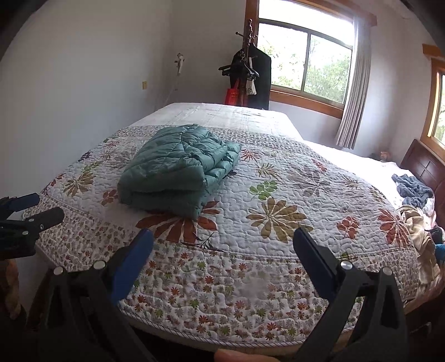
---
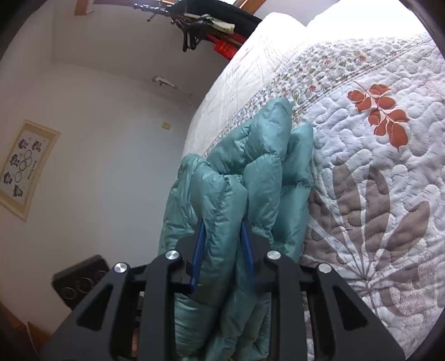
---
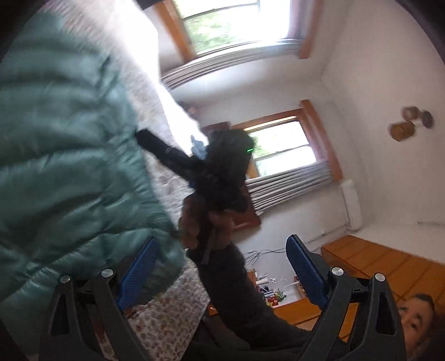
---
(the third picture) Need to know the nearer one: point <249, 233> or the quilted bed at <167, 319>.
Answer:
quilted bed at <167, 319>
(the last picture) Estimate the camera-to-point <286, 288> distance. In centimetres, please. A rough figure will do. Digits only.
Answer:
228
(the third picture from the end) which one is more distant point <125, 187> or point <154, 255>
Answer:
point <125, 187>
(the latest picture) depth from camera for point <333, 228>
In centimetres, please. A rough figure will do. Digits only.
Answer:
249
